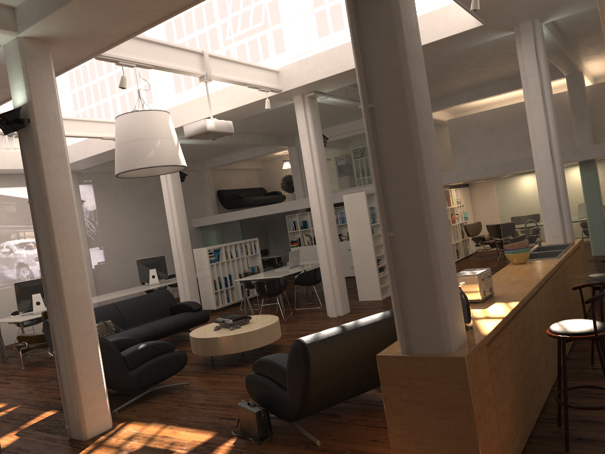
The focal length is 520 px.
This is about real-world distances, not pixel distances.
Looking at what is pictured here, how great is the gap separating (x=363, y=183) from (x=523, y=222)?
556 centimetres

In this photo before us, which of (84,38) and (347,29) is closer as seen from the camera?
(84,38)

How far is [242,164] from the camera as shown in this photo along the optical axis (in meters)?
24.2

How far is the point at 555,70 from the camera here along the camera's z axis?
47.5ft

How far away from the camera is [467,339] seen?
4.02m

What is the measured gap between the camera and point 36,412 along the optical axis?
7991 mm

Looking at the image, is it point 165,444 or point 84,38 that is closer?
point 165,444

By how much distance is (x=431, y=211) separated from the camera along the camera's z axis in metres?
3.71

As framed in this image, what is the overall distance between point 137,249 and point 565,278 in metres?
15.5

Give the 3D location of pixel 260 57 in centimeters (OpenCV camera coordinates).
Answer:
(-101, -412, 1269)

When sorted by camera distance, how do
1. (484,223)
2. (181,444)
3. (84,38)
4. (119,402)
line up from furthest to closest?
(484,223) → (119,402) → (84,38) → (181,444)

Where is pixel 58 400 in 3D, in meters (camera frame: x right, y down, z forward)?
(-3.94, 2.80, 8.46)

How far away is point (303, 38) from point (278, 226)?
14.1 m

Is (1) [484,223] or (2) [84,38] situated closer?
(2) [84,38]

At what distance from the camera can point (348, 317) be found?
11469 mm

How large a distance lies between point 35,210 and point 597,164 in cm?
1325

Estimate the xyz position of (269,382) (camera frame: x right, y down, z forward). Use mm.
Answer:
(-365, 1700, 5722)

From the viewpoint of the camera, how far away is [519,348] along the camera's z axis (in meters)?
4.80

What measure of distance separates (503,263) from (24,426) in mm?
13231

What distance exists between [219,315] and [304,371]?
31.8 ft

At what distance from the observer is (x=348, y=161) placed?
18.5m

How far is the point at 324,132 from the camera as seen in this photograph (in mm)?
18760

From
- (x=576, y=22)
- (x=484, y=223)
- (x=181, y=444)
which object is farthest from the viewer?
(x=484, y=223)
